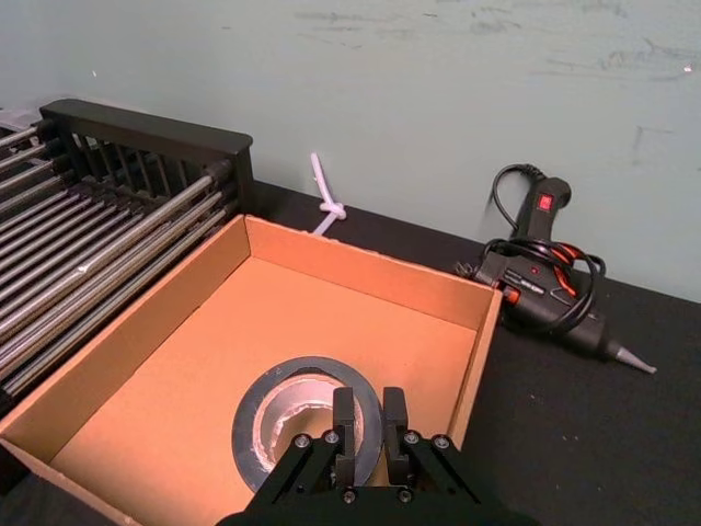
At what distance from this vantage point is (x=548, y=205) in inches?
12.05

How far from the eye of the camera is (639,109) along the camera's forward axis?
0.279m

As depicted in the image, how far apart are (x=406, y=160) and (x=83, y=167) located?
31.0 cm

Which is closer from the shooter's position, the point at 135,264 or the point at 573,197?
the point at 135,264

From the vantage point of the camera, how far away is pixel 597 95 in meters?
0.285

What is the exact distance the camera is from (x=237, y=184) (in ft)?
1.070

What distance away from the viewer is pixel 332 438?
0.153 m

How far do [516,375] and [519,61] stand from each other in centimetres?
21.0

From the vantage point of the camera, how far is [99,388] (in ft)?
0.802

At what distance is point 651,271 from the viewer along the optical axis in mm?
337

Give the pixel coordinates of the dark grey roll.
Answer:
(286,397)

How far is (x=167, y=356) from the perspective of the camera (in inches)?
10.92

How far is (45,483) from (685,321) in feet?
1.348

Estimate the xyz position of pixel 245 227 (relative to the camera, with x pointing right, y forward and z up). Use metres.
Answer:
(-0.084, 0.337, 0.033)

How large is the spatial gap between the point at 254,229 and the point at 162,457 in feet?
0.563

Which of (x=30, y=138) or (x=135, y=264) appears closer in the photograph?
(x=135, y=264)

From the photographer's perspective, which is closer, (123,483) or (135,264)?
(123,483)

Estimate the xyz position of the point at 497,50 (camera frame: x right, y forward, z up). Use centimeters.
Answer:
(9.9, 29.4, 15.0)
